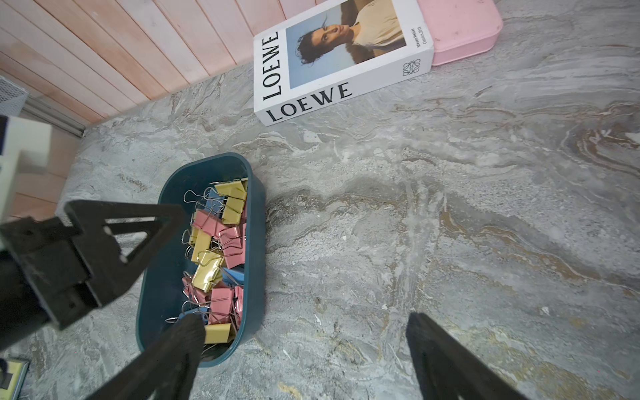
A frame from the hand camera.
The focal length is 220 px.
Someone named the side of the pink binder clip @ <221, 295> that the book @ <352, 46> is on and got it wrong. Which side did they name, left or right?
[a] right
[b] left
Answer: b
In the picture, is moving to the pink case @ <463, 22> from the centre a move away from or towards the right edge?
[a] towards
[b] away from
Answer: a
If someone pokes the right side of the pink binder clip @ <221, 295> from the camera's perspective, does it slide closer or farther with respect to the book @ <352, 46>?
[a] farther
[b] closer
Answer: a
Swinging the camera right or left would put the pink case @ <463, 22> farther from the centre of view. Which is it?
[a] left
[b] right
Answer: a
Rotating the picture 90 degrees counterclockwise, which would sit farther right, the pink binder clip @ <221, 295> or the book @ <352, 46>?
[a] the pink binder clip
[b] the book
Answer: a
